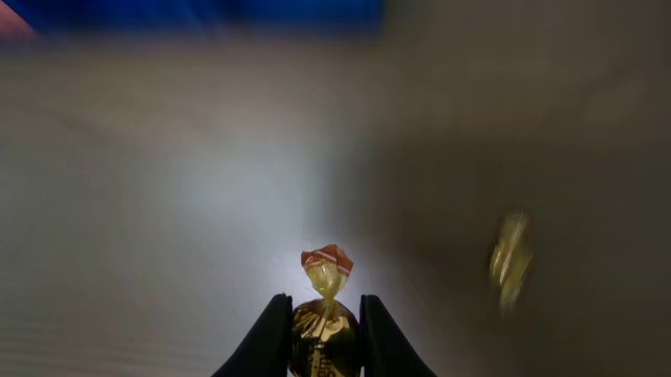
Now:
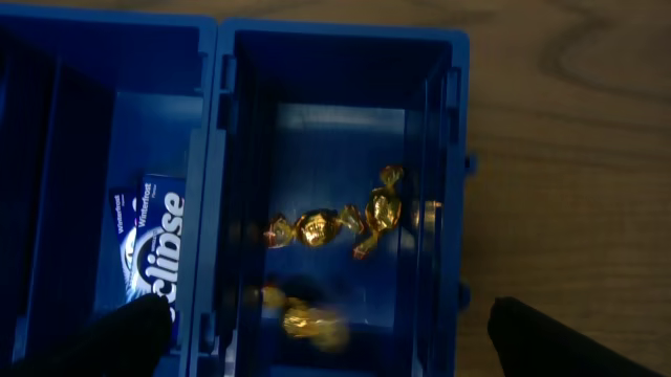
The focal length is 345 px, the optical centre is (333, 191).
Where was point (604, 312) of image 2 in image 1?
out of view
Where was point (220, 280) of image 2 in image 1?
moved
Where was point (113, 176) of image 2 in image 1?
out of view
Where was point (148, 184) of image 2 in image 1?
out of view
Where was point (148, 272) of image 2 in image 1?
out of view
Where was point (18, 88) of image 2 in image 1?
out of view
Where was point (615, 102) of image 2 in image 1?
out of view
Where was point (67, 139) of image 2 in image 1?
out of view
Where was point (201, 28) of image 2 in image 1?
out of view
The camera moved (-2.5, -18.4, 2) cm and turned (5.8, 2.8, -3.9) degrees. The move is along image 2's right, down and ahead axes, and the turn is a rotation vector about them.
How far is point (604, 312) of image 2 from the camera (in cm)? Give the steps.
In image 1: out of view, so can't triangulate
Depth ≈ 20.9 cm
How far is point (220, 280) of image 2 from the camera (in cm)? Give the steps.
In image 1: it moved, so can't triangulate
Depth ≈ 13.6 cm
